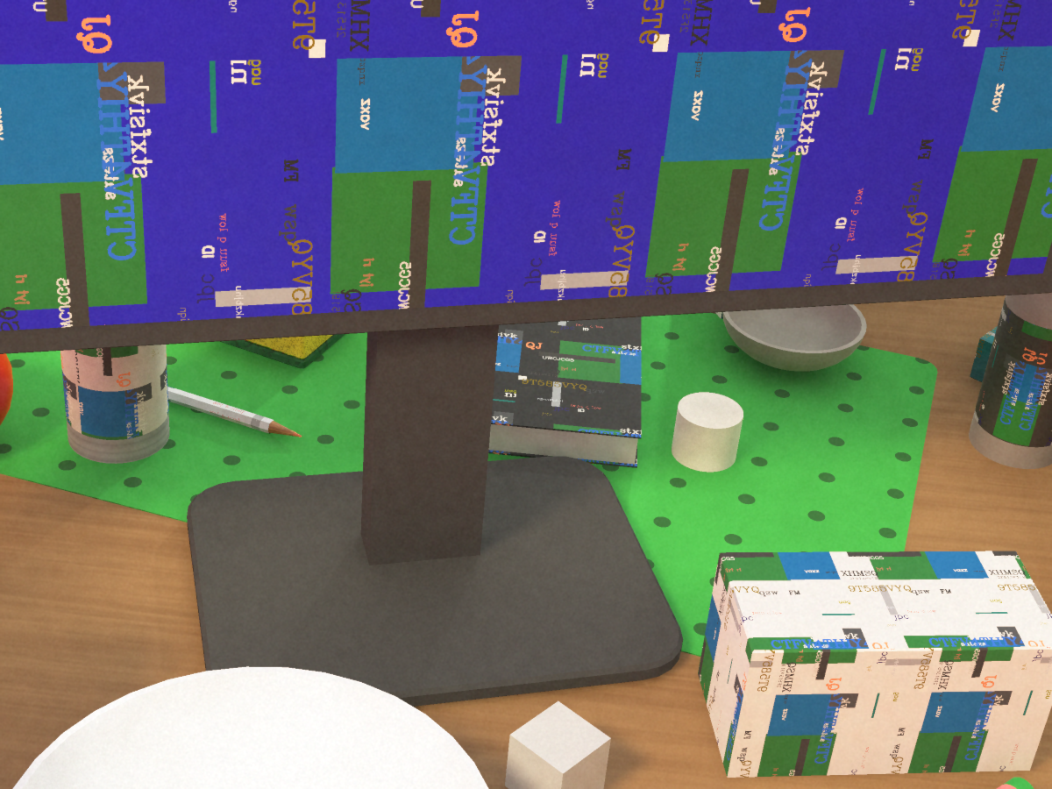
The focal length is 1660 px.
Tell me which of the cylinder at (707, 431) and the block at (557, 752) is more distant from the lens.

the cylinder

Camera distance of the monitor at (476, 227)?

70.4 centimetres

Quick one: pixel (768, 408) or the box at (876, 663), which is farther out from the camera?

pixel (768, 408)

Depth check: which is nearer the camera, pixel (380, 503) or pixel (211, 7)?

pixel (211, 7)

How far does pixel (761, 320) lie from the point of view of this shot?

104.1 centimetres

